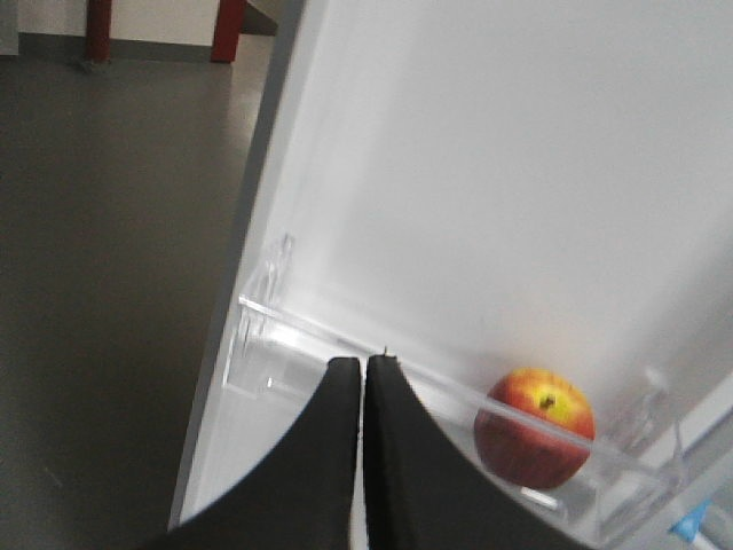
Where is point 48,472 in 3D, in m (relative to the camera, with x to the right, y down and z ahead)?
(-0.712, 0.478, 1.307)

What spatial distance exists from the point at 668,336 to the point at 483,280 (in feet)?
0.412

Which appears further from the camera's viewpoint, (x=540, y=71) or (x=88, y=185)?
(x=88, y=185)

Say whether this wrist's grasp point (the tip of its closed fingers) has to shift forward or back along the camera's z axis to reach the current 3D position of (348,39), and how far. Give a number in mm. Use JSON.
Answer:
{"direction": "forward", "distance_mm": 191}

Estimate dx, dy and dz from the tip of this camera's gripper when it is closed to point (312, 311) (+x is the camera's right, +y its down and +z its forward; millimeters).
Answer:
(-39, 7, 300)

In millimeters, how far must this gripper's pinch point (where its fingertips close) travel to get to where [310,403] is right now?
27

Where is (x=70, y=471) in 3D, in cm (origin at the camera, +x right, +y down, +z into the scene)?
(-67.0, 48.0, 132.1)

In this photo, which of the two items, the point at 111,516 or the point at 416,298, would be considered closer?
the point at 416,298

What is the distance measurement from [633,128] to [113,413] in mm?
1378

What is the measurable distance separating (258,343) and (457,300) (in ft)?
0.479

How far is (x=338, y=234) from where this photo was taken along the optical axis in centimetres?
38.7

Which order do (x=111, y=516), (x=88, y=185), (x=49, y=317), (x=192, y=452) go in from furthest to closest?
(x=88, y=185) → (x=49, y=317) → (x=111, y=516) → (x=192, y=452)

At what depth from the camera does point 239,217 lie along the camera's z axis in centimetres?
34.2

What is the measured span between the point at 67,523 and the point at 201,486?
34.61 inches

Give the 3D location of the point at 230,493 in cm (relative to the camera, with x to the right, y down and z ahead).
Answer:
(-1.6, 2.8, 7.0)

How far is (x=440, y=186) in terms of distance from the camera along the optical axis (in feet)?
1.171

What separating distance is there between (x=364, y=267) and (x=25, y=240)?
204.4 cm

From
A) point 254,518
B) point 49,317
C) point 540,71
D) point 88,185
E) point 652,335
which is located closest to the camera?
point 254,518

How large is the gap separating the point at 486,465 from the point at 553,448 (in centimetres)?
5.0

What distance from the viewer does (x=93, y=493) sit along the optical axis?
1278 millimetres

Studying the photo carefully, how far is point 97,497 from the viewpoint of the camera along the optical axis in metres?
1.270

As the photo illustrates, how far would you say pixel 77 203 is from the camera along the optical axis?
6.917 feet

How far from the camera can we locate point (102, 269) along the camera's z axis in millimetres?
1846

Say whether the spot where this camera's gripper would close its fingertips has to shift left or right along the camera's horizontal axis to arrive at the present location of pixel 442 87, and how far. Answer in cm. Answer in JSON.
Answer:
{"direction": "right", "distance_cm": 4.4}

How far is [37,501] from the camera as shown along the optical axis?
1.269 m

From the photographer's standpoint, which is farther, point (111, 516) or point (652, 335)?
point (111, 516)

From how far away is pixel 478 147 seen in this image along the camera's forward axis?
13.36 inches
